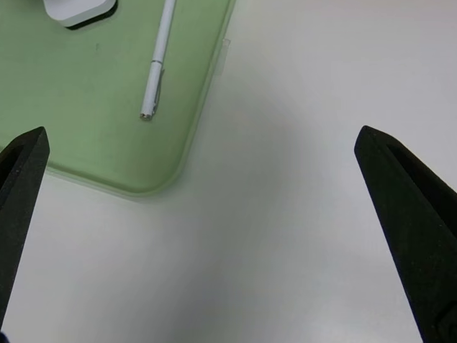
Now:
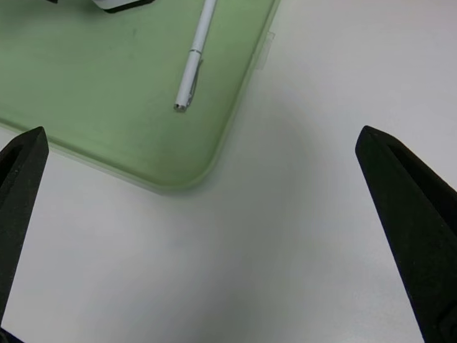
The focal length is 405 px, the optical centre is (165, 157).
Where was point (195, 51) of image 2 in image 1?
[156, 62]
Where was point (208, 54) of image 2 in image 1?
[169, 64]
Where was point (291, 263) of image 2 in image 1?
[259, 257]
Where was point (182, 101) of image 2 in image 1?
[148, 110]
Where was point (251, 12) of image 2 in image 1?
[206, 21]
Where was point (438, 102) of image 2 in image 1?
[382, 96]
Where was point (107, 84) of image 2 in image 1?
[74, 99]
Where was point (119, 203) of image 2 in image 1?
[94, 213]
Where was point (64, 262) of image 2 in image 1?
[45, 274]
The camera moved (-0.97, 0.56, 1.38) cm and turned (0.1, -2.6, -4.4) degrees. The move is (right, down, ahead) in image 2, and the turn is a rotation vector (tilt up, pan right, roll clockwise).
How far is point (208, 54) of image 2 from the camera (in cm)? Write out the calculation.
In image 1: (169, 64)
Lens distortion: small
With the camera's turn undone = (169, 64) rotated by (-0.1, 2.6, 4.4) degrees = (194, 66)
Shift in x = 194 - 208 = -14 px
Pixels from centre = 194 - 165 = 29 px
Depth = (focal length * move right - pixels from centre * move ahead) / shift = (405 * (-0.97) - 29 * 1.38) / (-14) = (-392.85 - 40.02) / (-14) = -432.87 / (-14) = 30.9 cm
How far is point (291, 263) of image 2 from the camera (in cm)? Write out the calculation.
In image 1: (259, 257)
Lens distortion: small
With the camera's turn undone = (259, 257) rotated by (-0.1, 2.6, 4.4) degrees = (270, 267)
Shift in x = 270 - 291 = -21 px
Pixels from centre = 270 - 165 = 105 px
Depth = (focal length * move right - pixels from centre * move ahead) / shift = (405 * (-0.97) - 105 * 1.38) / (-21) = (-392.85 - 144.9) / (-21) = -537.75 / (-21) = 25.6 cm
